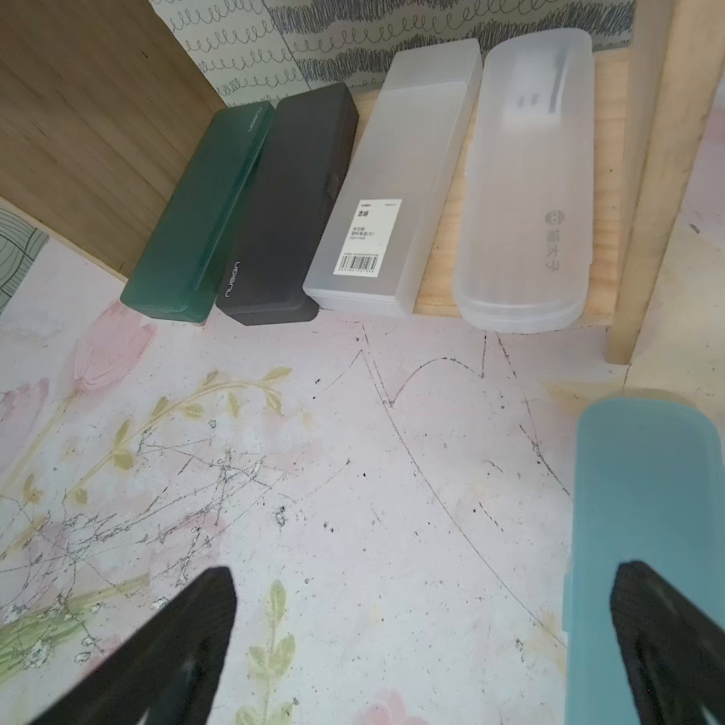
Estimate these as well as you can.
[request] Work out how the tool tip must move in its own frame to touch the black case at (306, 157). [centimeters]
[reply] Shift 9 cm left, 8 cm up and 28 cm forward.
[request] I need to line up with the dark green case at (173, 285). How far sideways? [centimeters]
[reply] That's 19 cm left.
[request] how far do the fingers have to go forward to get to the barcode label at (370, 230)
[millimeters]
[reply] 201 mm.
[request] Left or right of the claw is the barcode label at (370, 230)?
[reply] For the barcode label at (370, 230), it's left.
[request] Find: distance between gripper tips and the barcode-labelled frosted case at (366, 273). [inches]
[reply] 7 in.
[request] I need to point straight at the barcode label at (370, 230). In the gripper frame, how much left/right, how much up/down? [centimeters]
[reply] You'd move 3 cm left and 4 cm up.
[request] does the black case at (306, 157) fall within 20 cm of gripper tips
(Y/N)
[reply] N
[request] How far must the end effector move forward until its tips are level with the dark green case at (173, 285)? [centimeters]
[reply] Something like 23 cm.
